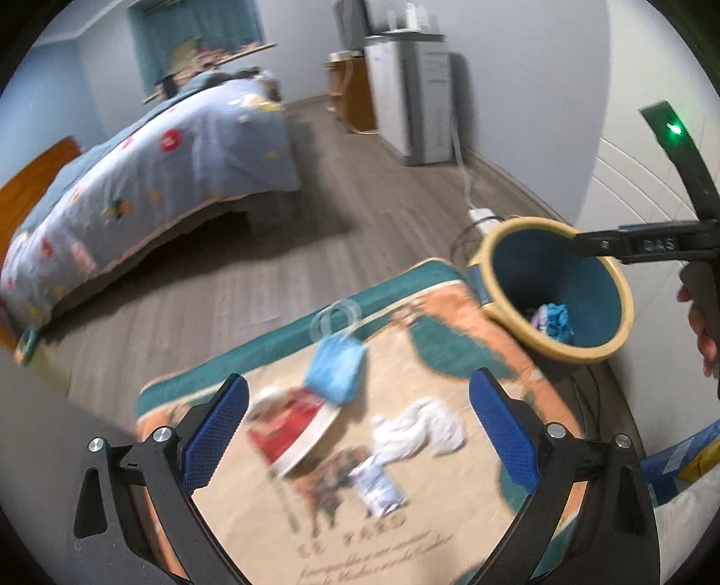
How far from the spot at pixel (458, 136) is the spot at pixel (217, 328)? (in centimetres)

roughly 121.9cm

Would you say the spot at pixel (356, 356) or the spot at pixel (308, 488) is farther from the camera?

the spot at pixel (356, 356)

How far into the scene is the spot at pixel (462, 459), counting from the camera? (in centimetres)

roughly 22.5cm

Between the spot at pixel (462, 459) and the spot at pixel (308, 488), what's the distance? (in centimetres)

roughly 15.8cm

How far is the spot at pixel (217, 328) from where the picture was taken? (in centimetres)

roughly 67.9cm

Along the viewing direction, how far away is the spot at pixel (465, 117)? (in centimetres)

roughly 93.6cm

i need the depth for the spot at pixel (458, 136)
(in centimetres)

roughly 104.6cm

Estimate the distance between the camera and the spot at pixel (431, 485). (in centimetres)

roughly 21.6cm

